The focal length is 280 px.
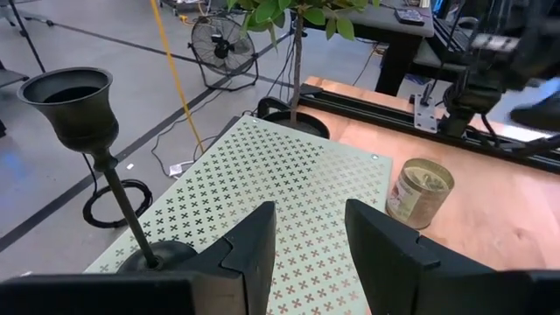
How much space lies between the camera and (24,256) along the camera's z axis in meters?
1.24

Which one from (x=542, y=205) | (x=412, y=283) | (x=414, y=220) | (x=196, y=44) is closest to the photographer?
(x=412, y=283)

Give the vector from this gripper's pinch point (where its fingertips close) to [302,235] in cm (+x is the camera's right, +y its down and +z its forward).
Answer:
(0.9, 5.3, 16.2)

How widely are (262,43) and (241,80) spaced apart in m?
0.88

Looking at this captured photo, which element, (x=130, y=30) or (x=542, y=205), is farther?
(x=130, y=30)

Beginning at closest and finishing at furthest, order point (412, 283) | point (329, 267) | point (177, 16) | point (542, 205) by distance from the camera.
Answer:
point (412, 283) → point (329, 267) → point (542, 205) → point (177, 16)

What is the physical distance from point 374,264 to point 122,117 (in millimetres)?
2329

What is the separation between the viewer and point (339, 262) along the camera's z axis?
0.25 m

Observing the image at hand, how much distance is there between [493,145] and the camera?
62.4 cm

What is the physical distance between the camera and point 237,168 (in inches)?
13.15

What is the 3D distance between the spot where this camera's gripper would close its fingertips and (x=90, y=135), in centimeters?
9.6

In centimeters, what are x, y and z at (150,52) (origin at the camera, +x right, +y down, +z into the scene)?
(-136.7, -112.2, 292.7)

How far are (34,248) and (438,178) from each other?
1.64 metres

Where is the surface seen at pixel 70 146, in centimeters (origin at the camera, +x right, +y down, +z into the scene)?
(-9.0, -0.6, 12.0)

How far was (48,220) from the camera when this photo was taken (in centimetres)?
137.7

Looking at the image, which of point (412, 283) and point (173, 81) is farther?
point (173, 81)

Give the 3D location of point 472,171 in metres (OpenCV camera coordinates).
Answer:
(0.393, 0.023, 0.580)

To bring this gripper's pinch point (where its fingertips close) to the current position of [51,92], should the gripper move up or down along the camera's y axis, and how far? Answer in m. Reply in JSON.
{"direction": "up", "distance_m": 0.047}

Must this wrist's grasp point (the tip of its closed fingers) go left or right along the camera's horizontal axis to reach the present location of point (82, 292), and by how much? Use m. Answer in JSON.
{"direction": "left", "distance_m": 0.035}

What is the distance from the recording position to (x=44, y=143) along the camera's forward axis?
179.4 cm

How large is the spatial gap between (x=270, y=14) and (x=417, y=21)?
753 millimetres

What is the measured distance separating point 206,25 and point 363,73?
1617 millimetres

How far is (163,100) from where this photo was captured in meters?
2.27

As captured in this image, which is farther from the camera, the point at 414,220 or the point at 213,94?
the point at 213,94

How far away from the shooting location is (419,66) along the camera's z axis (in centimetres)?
89.9

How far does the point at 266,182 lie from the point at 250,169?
0.03 metres

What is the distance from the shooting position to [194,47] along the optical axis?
2367 mm
